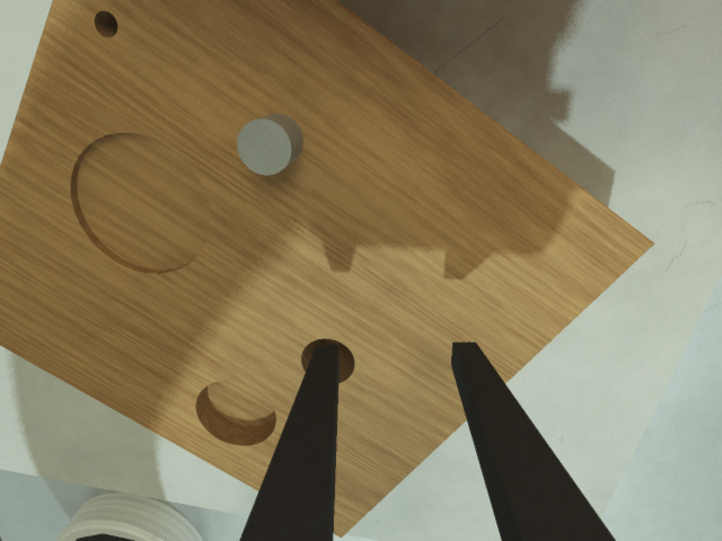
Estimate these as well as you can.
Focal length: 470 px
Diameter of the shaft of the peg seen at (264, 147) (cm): 1.6 centimeters
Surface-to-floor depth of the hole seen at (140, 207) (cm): 0.4 centimeters
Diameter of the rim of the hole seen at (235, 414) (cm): 3.5 centimeters
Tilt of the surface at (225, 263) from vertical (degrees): 90°
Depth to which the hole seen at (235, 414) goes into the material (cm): 1.2 centimeters
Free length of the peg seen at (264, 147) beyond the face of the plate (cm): 1.6 centimeters
